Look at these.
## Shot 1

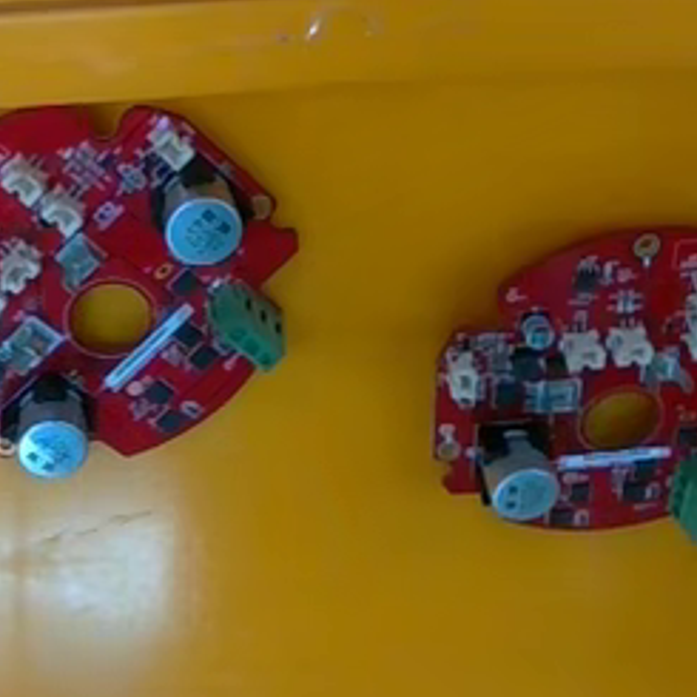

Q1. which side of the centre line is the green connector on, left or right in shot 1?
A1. left

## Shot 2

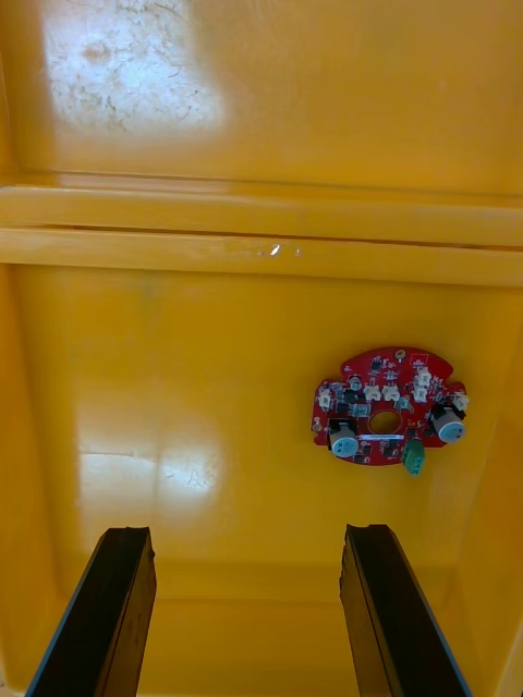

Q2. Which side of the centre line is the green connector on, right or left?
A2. right

